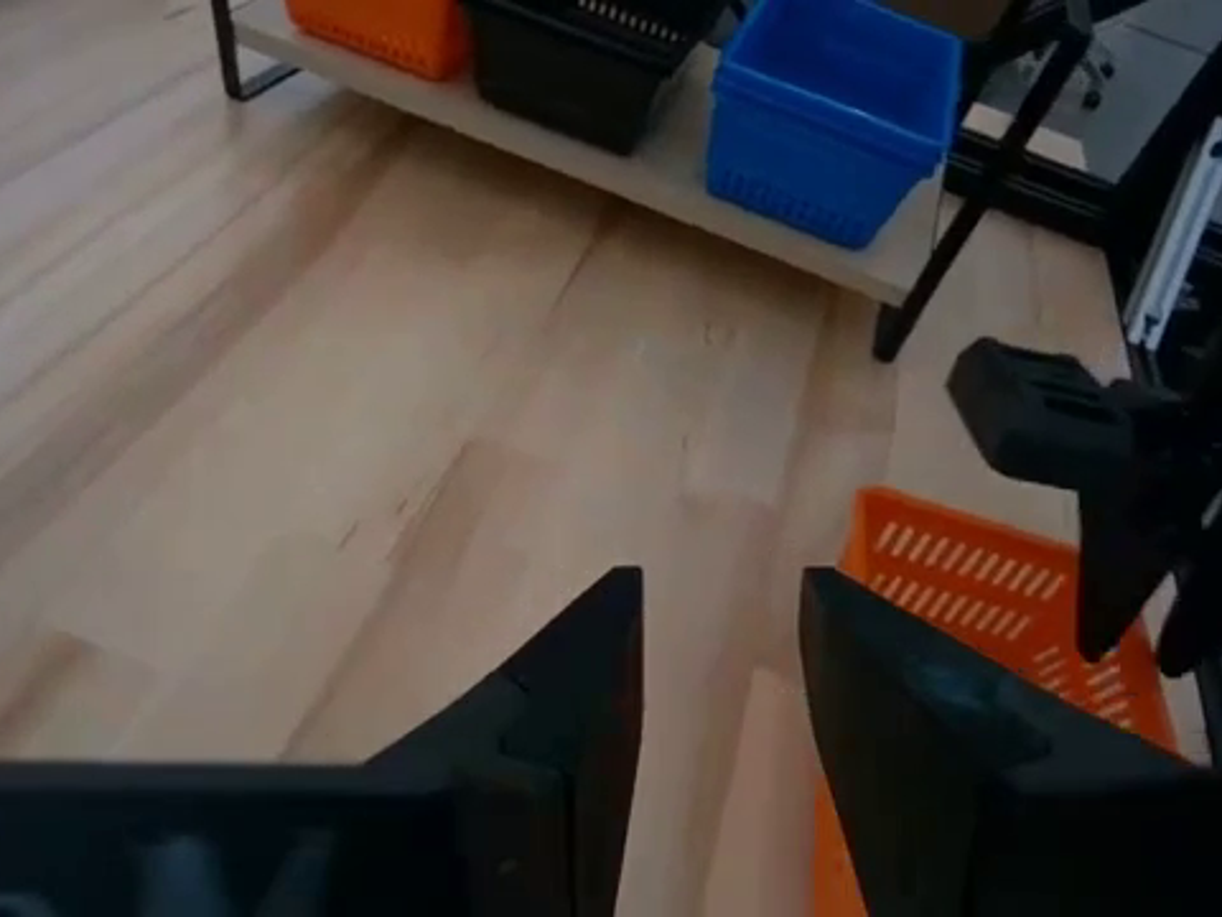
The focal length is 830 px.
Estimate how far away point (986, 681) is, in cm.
7.2
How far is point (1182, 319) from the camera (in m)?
0.60
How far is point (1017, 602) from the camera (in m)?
0.34
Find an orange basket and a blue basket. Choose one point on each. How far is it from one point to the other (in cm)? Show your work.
Orange basket: at (983, 576), depth ≈ 32.9 cm
Blue basket: at (795, 169), depth ≈ 40.9 cm
Offset in the image plane ≈ 20.2 cm
Depth offset = 40.9 − 32.9 = 8.0 cm
Total distance = √(offset in the image plane² + depth offset²) = √(20.2² + 8.0²) = 21.7 cm
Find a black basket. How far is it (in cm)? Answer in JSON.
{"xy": [581, 59], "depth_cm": 40.3}
